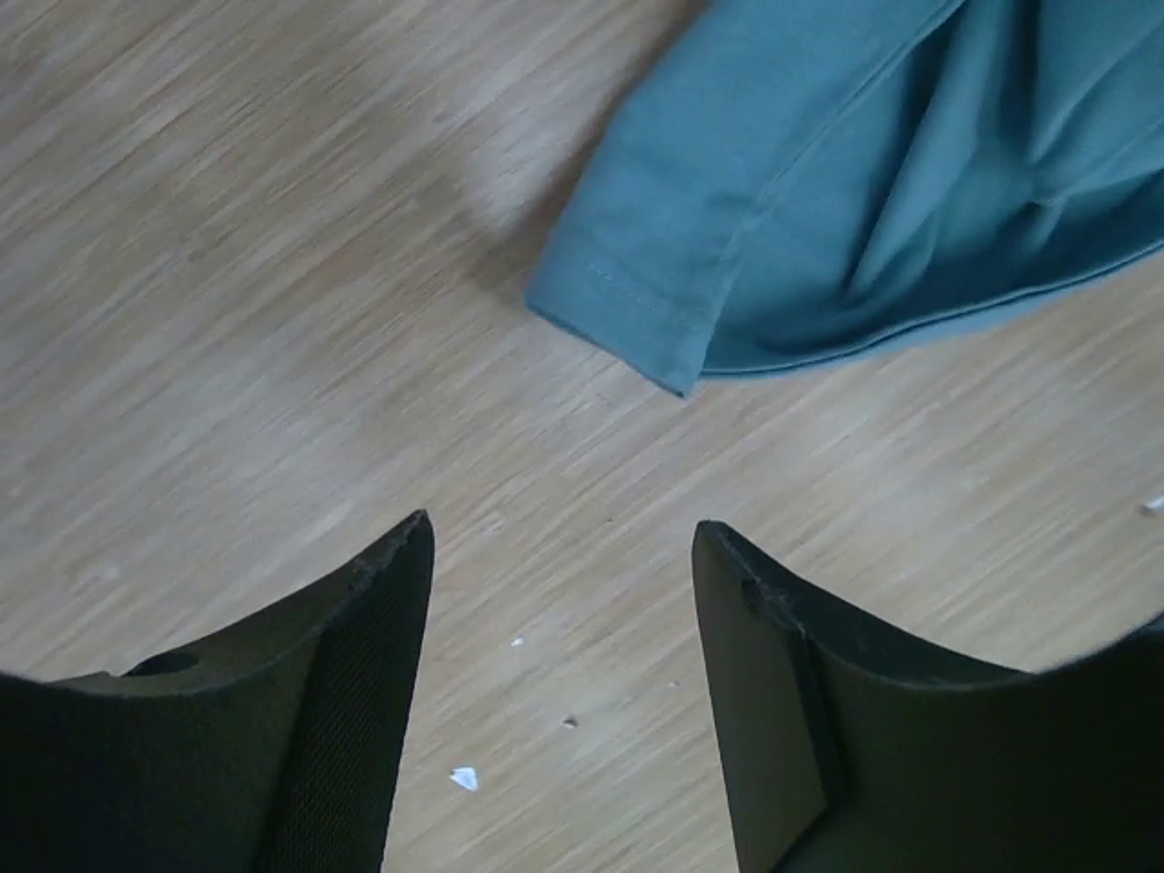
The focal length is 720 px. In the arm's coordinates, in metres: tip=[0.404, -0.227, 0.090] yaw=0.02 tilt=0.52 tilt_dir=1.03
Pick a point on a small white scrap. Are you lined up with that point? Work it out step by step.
Small white scrap: pixel (466, 777)
Going straight down, the gripper lands at: (498, 400)
Gap right in the image ≈ -0.020 m
Gap up in the image ≈ -0.164 m
Image right, in the arm's axes = (cos(yaw), sin(yaw)) = (cos(0.02), sin(0.02)) = (1.000, 0.020)
Image up, in the arm's axes = (-sin(yaw), cos(yaw)) = (-0.020, 1.000)
Move = gap right × image right + gap up × image up = -0.020 × (1.000, 0.020) + (-0.164) × (-0.020, 1.000) = (-0.017, -0.164) m
Target = tip + move = (0.404, -0.227) + (-0.017, -0.164) = (0.387, -0.391) m
Distance to move = √((-0.017)² + (-0.164)²) = 0.165 m
Lined up (within 0.02 m)? 0.165 ≥ 0.02, so no
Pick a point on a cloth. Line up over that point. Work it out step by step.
Cloth: pixel (833, 180)
Going straight down, the gripper lands at: (498, 400)
Gap right in the image ≈ 0.101 m
Gap up in the image ≈ 0.059 m
Image right, in the arm's axes = (cos(yaw), sin(yaw)) = (cos(0.02), sin(0.02)) = (1.000, 0.020)
Image up, in the arm's axes = (-sin(yaw), cos(yaw)) = (-0.020, 1.000)
Move = gap right × image right + gap up × image up = 0.101 × (1.000, 0.020) + 0.059 × (-0.020, 1.000) = (0.100, 0.061) m
Target = tip + move = (0.404, -0.227) + (0.100, 0.061) = (0.504, -0.166) m
Distance to move = √(0.100² + 0.061²) = 0.117 m
Lined up before moving (within 0.02 m)? 0.117 ≥ 0.02, so no
